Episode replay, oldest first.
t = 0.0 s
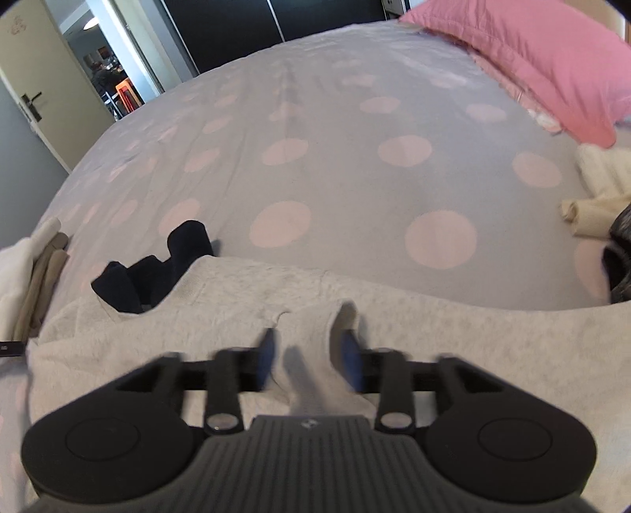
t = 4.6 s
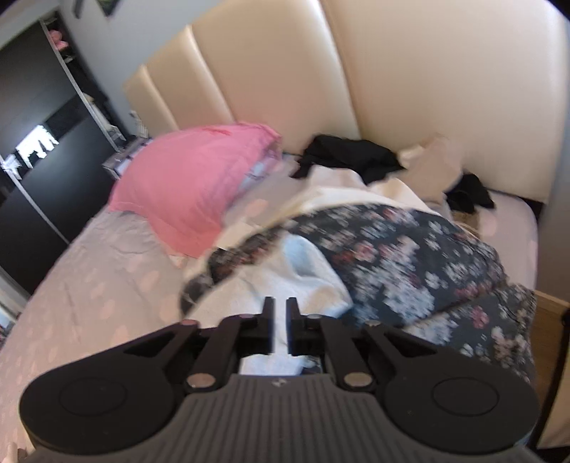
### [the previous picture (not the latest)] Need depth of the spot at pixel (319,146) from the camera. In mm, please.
Maybe 406 millimeters.

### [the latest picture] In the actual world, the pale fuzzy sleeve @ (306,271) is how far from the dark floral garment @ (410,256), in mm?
About 110 millimeters apart.

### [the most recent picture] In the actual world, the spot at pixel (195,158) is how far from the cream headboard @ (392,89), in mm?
Around 554 millimeters.

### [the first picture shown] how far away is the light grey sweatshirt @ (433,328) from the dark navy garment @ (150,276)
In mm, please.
Around 283 millimeters.

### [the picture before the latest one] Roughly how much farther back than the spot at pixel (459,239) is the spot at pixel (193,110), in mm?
The spot at pixel (193,110) sits 445 millimeters further back.

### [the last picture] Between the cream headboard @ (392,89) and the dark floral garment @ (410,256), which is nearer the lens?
That would be the dark floral garment.

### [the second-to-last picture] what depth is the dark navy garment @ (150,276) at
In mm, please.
The dark navy garment @ (150,276) sits about 290 millimeters away.

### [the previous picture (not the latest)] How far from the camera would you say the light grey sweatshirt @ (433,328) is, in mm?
About 212 millimeters from the camera.

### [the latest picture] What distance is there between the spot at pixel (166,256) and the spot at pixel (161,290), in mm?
About 123 millimeters apart.

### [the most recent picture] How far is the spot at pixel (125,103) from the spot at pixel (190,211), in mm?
Close to 1584 millimeters.

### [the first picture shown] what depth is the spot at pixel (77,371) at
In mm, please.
Estimated at 258 millimeters.

